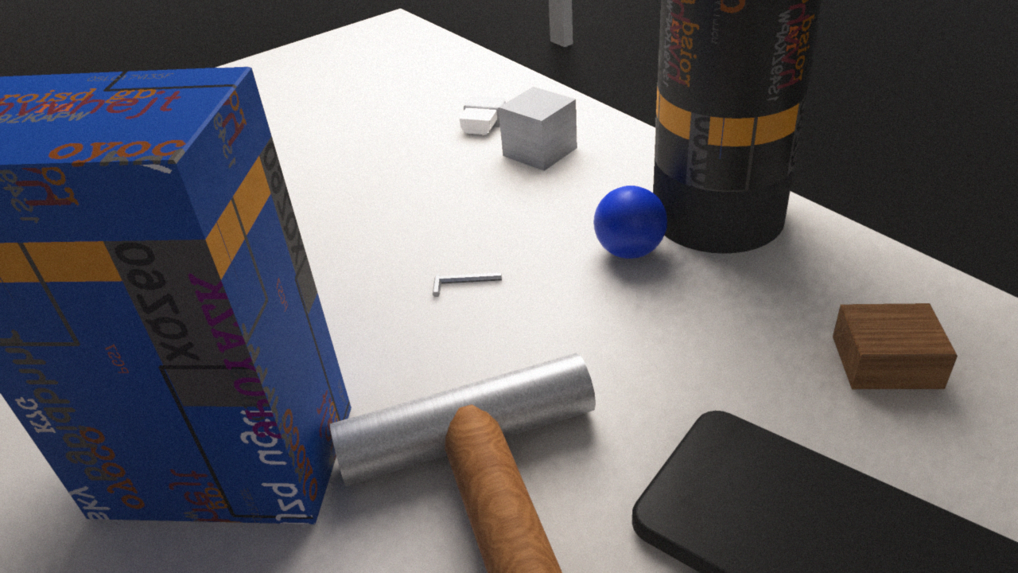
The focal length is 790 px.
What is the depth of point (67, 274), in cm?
24.4
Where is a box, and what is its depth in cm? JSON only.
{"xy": [161, 299], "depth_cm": 24.7}
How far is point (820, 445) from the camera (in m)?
0.331
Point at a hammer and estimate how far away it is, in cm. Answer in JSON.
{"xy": [475, 450], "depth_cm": 31.0}
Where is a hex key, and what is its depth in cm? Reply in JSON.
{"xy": [463, 279], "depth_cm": 43.3}
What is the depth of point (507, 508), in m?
0.288
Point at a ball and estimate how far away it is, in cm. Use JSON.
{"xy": [630, 221], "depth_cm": 41.3}
